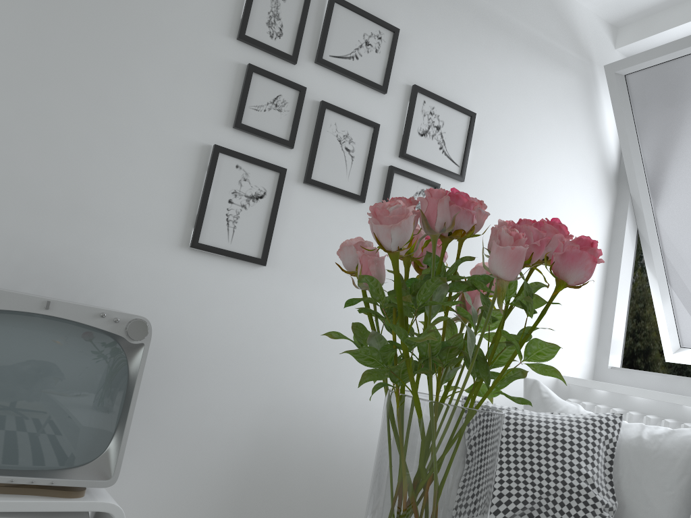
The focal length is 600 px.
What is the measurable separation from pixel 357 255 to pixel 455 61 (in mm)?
1564

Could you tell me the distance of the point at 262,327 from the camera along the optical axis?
5.88 ft

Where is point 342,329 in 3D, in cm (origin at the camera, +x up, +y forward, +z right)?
(-23, 193, -1)

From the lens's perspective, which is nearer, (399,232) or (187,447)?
(399,232)

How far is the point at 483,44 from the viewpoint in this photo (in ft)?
7.47

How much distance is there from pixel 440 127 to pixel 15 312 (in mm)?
1508

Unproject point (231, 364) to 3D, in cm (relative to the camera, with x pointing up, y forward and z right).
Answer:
(-31, 174, -33)

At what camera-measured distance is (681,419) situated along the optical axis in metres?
2.05

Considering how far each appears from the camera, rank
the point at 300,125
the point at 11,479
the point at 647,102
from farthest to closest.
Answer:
the point at 647,102 > the point at 300,125 > the point at 11,479

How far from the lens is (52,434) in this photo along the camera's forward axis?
1.16m

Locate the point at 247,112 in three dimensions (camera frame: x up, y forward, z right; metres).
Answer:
(0.44, 1.78, -0.29)

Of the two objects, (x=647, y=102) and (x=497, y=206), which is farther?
(x=647, y=102)

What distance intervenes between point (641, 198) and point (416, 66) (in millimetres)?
1187

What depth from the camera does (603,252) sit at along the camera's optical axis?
2.59 metres

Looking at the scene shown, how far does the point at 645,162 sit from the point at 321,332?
1618 millimetres

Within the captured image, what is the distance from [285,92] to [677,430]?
152 cm

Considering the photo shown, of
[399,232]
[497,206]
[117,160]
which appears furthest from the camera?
[497,206]

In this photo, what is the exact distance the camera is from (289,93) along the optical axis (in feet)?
6.07

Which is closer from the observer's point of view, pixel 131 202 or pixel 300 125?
pixel 131 202

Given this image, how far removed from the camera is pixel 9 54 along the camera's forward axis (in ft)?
4.86

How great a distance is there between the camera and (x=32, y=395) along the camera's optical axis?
1.14 meters

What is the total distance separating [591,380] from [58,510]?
2108mm

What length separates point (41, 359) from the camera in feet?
3.80
